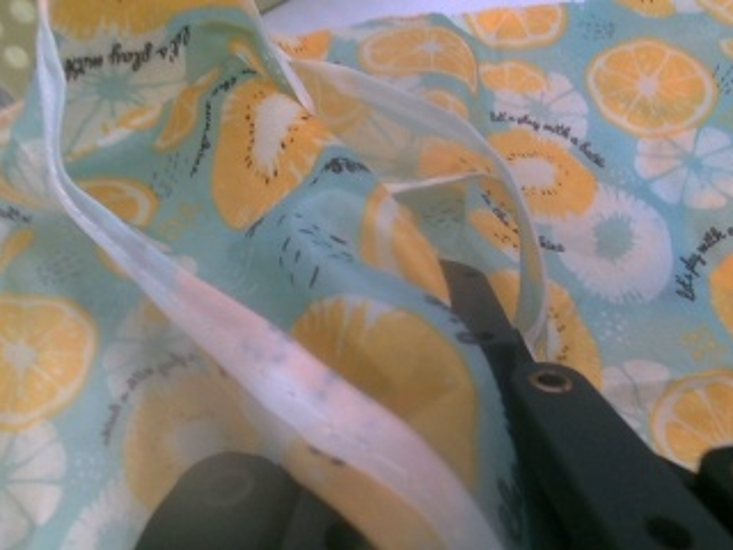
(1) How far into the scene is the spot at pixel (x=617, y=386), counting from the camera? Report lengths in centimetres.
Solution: About 15 cm
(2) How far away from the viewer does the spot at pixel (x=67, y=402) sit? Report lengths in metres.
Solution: About 0.18 m
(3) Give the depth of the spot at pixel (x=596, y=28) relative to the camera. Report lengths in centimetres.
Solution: About 22 cm
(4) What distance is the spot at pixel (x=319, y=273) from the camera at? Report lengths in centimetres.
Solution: About 10 cm
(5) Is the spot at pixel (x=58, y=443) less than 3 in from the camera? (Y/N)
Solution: N
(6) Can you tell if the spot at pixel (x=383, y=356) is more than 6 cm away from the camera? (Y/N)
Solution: Y
